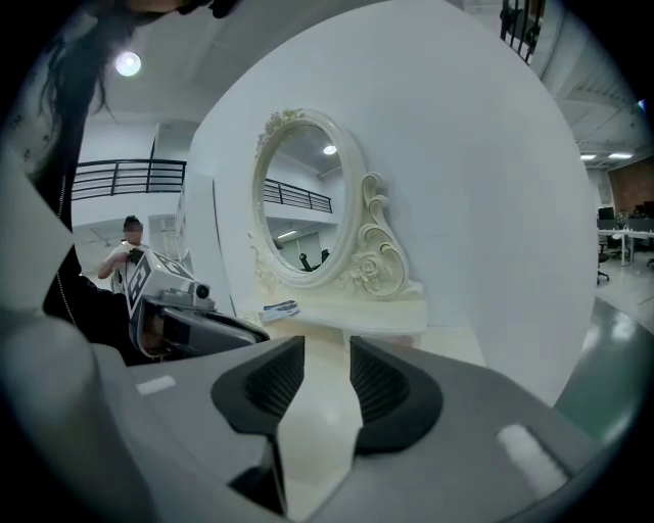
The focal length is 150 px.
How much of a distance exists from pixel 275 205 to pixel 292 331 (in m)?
0.507

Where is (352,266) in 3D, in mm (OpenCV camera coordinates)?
(68, 13, 426)

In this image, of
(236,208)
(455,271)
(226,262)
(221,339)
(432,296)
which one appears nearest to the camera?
(221,339)

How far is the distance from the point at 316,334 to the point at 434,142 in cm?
61.3

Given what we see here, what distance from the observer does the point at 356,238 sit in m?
0.397

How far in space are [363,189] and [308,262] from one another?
0.316 metres

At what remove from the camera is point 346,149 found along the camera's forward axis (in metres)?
0.360

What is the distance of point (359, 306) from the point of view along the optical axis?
15.37 inches

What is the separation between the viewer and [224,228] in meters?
1.035

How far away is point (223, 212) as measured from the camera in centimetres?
101.4

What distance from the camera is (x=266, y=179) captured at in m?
0.623

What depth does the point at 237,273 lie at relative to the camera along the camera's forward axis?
991 mm

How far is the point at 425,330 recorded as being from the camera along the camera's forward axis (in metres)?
0.229

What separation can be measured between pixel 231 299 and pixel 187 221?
2.399 feet

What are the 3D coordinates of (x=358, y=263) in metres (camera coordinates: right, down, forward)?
(0.081, 0.005, 0.404)

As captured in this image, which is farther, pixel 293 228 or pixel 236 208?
pixel 236 208

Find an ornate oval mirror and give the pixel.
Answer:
[302, 204]

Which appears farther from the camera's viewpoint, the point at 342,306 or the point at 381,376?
the point at 342,306
